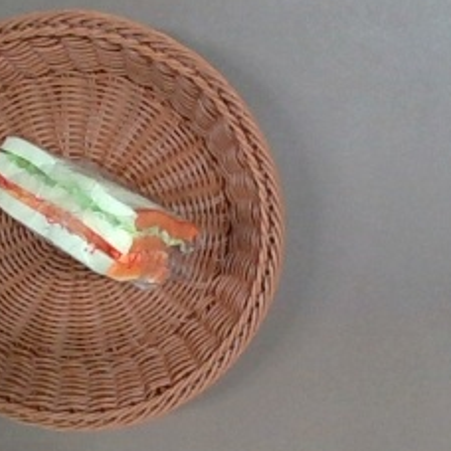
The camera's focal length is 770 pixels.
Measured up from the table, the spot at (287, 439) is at 0.0cm.
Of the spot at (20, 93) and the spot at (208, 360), the spot at (208, 360) is higher.
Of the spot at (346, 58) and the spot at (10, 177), the spot at (346, 58) is lower.
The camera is 58.0cm above the table.
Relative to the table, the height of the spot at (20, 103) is 1.5cm.
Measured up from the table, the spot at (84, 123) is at 1.6cm.
